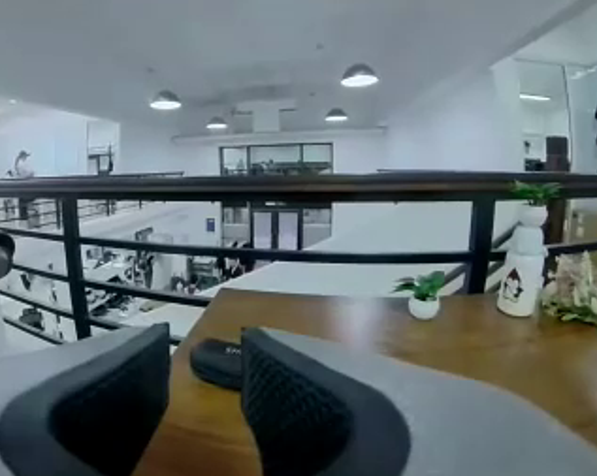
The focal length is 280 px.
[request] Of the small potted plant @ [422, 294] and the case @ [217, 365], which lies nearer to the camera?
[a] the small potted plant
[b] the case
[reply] [b]
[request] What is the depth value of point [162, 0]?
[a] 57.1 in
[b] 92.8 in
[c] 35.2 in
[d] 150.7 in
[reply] [b]
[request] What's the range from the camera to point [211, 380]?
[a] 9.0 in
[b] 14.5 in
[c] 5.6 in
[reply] [b]
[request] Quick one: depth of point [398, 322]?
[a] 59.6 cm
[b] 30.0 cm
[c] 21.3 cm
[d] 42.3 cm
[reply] [a]
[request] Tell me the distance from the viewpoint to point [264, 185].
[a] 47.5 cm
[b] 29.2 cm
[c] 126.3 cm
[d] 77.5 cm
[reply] [d]
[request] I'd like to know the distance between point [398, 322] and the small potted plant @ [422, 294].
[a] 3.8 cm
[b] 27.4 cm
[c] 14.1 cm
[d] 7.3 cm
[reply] [d]
